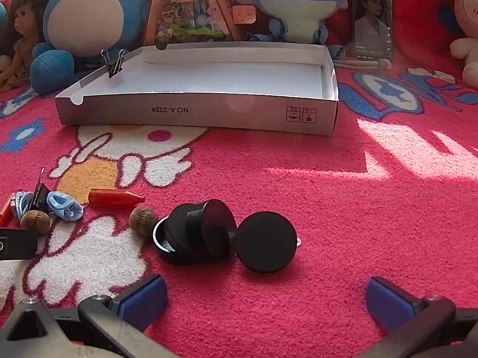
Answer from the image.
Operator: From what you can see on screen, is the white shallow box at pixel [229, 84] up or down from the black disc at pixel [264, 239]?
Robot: up
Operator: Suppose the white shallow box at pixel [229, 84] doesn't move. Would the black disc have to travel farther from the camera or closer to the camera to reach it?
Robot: farther
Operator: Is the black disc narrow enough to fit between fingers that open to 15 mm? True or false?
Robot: False
